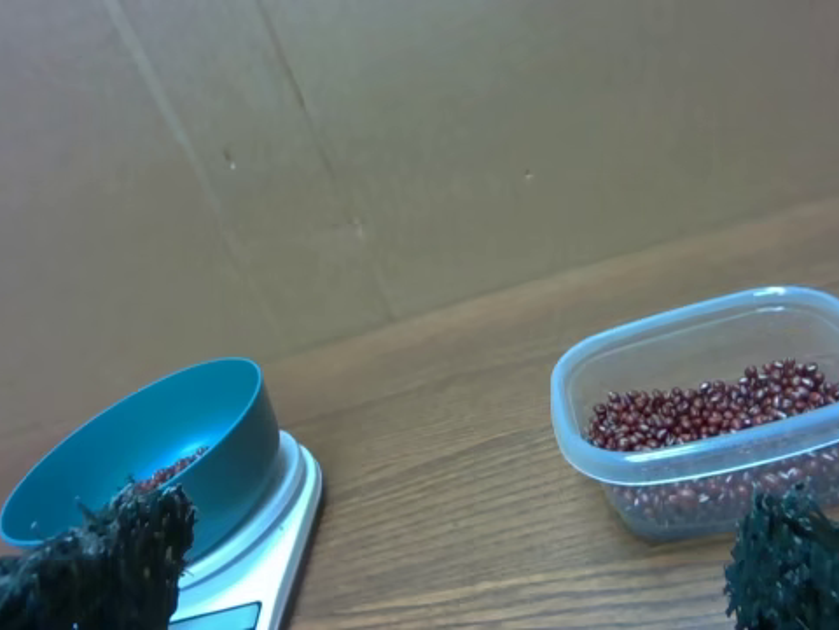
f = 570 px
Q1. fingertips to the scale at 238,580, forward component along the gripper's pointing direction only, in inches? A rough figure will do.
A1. The scale at 238,580: 7 inches.

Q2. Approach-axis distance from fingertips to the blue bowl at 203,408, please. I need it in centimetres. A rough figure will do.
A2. 30 centimetres forward.

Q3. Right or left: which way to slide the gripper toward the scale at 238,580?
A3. Looks like left.

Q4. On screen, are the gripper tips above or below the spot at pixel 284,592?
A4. In the photo, the gripper tips are above the spot at pixel 284,592.

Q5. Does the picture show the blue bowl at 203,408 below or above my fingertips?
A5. In the picture, the blue bowl at 203,408 is above the fingertips.

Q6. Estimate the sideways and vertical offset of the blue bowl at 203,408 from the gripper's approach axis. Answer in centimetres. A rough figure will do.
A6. Move the gripper 21 centimetres to the left and 18 centimetres down.

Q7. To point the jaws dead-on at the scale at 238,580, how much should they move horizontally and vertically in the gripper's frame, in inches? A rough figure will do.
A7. Aligning the claw with the scale at 238,580 in gripper coordinates takes 5 inches to the left and 8 inches down.

